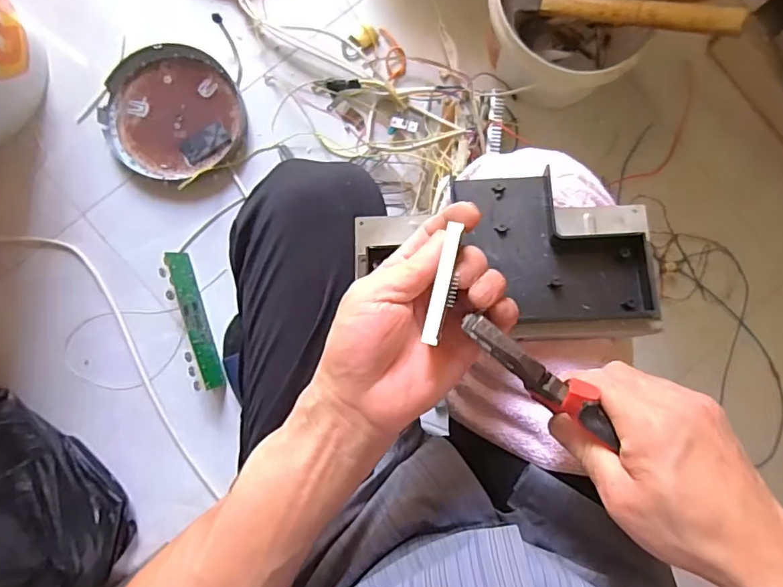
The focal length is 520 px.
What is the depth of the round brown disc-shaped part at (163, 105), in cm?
78.6
